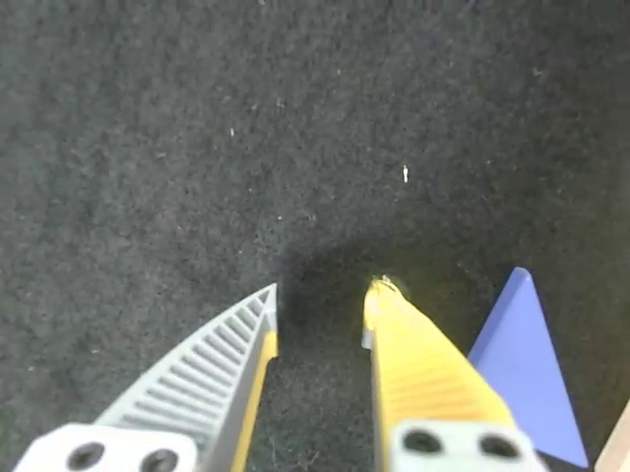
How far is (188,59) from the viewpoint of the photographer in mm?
116

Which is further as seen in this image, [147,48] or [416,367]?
[147,48]

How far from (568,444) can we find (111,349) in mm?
139

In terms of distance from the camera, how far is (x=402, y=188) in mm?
123

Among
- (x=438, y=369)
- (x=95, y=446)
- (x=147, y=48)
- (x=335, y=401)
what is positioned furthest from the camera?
(x=335, y=401)

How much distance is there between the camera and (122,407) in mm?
82

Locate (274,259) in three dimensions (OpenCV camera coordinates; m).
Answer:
(-0.009, 0.008, 0.127)

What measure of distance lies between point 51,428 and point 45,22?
4.65 inches

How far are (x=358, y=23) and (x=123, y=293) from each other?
98mm

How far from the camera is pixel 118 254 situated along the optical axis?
12.7cm

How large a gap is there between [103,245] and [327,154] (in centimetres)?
6.8

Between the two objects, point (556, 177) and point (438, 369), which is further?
point (556, 177)

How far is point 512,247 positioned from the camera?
126 millimetres

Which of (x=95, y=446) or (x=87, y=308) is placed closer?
(x=95, y=446)

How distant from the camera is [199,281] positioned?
0.423 ft

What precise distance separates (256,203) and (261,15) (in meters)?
0.048

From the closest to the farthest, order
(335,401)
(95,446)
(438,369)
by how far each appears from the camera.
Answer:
(95,446) → (438,369) → (335,401)

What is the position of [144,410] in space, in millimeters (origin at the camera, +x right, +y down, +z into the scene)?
(-29, 33, 82)

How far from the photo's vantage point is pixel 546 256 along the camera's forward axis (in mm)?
127

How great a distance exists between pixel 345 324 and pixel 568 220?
0.225 feet

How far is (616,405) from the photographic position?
0.136 meters

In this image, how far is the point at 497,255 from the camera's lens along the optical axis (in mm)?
127

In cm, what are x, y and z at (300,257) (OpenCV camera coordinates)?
(-0.1, 0.8, 12.7)
